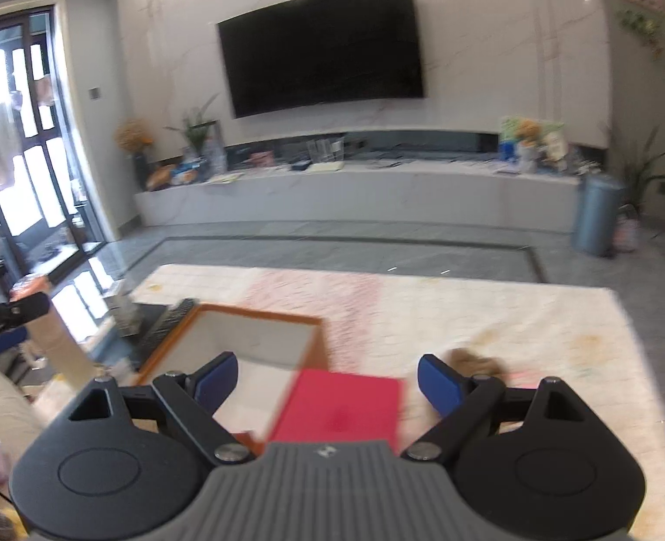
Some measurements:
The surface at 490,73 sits 1.39 m from the camera.
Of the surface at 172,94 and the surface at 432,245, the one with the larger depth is the surface at 172,94.
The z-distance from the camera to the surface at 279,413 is 0.30 m.
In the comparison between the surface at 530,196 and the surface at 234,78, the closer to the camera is the surface at 530,196.
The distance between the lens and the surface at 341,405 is 0.30 m.
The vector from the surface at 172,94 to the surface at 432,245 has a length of 2.12 m.
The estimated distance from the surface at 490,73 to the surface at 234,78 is 1.52 m.
